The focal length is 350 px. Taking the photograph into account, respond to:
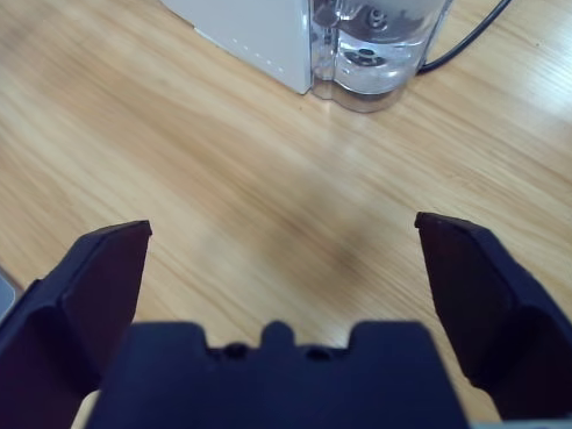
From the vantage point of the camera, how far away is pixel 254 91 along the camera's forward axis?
1.002 ft

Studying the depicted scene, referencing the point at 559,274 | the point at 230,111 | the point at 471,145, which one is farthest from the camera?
the point at 230,111

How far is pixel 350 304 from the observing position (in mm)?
250

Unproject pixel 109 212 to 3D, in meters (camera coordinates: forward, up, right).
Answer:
(0.286, 0.002, -0.147)

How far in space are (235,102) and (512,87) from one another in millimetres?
224

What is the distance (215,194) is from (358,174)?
0.116 meters

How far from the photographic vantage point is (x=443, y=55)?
0.295 metres

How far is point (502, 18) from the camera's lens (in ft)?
0.999

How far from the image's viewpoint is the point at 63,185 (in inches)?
11.65

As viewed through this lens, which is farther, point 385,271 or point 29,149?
point 29,149

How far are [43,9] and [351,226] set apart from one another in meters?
0.375

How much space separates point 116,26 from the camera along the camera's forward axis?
0.337 m

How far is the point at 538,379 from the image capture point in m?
0.070

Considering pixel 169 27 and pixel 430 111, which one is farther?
pixel 169 27

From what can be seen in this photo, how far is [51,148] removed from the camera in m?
0.307

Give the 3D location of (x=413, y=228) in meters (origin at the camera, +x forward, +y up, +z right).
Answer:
(0.262, -0.011, 0.096)

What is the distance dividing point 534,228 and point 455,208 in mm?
56
